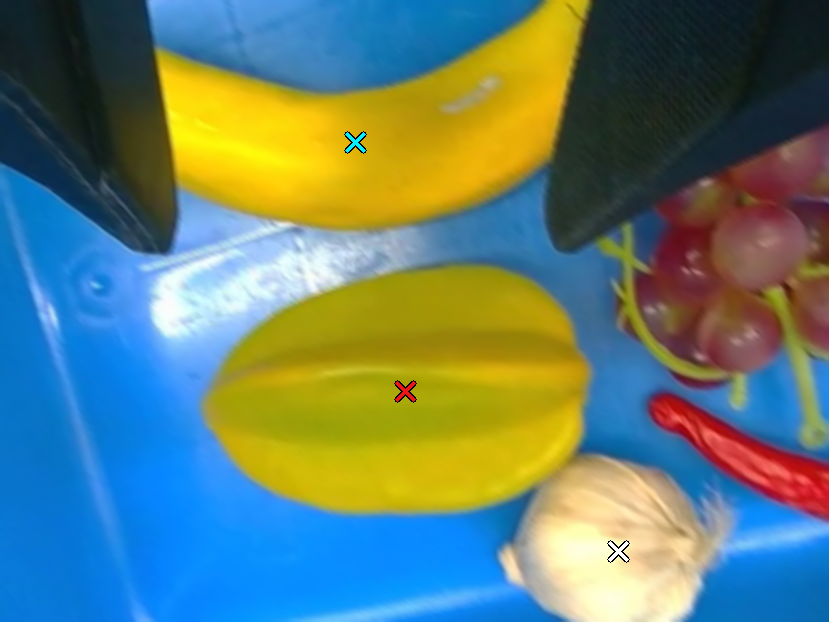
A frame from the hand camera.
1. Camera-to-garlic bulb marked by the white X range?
201mm
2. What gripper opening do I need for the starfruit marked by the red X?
59mm
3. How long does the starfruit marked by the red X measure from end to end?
98mm
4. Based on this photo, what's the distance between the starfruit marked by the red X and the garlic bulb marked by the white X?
62mm
